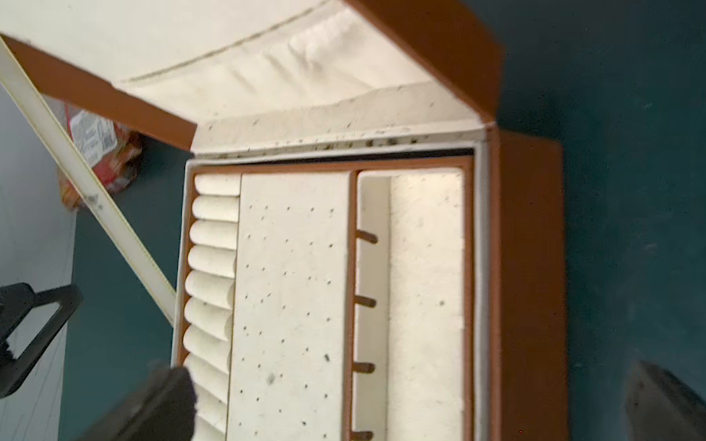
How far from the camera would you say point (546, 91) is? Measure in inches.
8.2 inches.
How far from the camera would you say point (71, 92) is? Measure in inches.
10.0 inches.
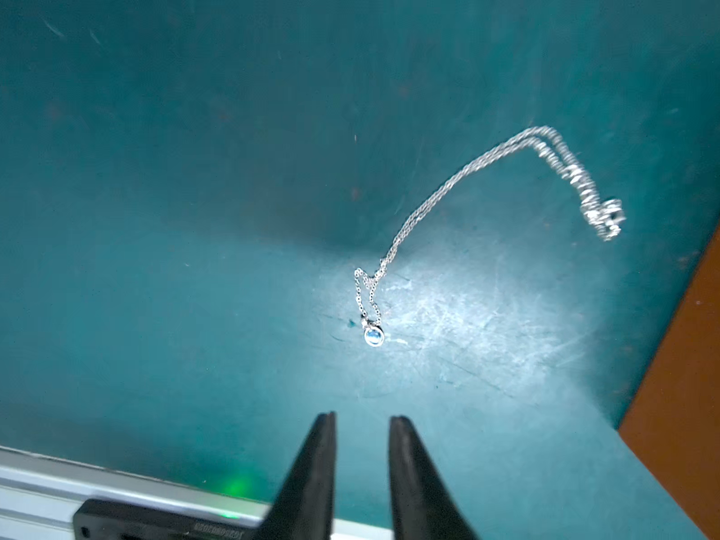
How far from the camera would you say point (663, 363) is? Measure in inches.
5.9 inches.
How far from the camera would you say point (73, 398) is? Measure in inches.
7.7 inches.
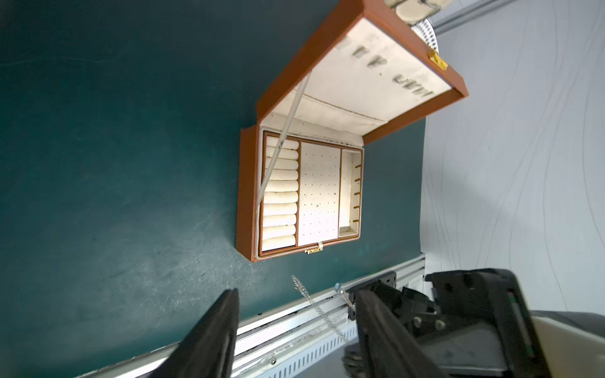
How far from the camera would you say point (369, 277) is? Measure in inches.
21.2 inches.
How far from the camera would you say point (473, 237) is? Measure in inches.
24.8 inches.
